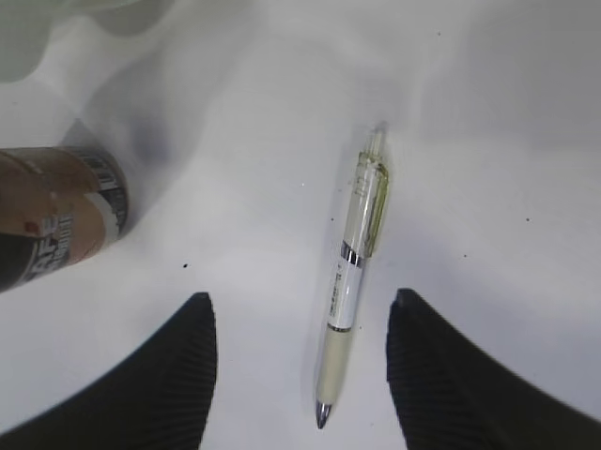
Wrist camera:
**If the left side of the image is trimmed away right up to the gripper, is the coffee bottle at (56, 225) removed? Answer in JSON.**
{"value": "yes"}

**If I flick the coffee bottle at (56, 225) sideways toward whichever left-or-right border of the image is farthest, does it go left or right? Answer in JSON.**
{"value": "right"}

